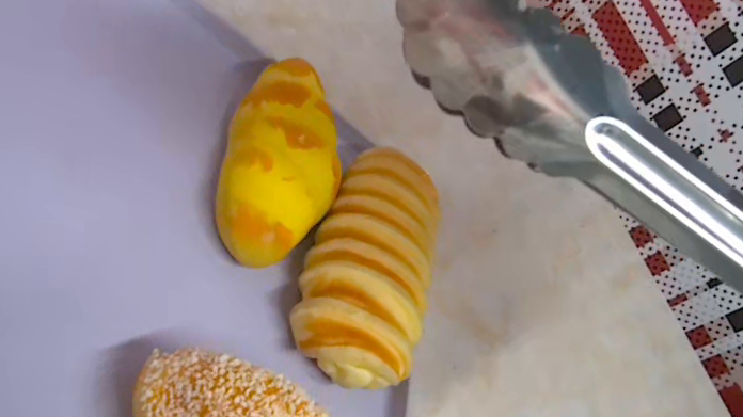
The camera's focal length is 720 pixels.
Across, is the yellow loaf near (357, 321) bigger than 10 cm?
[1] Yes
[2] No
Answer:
[2]
